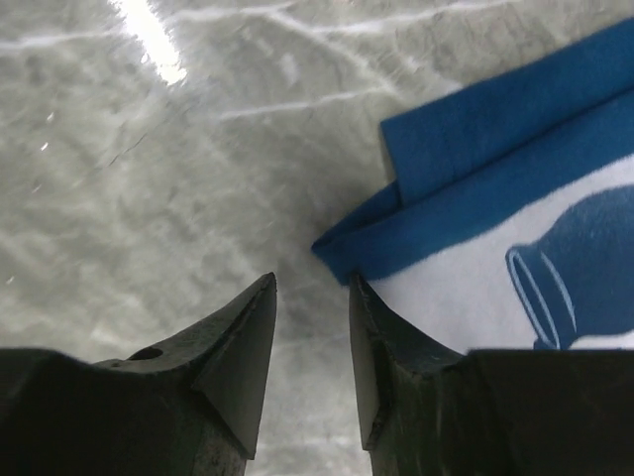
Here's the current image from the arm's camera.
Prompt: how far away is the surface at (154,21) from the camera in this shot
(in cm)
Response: 11.7 cm

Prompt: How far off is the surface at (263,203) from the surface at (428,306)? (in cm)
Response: 7.6 cm

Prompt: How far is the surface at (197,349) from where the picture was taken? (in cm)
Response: 7.9 cm

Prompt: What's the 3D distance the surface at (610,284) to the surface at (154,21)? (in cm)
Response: 18.2 cm

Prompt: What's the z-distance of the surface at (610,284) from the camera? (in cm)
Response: 14.4 cm

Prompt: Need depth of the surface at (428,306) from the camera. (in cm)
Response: 15.3 cm

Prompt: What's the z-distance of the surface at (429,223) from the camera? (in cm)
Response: 13.7 cm

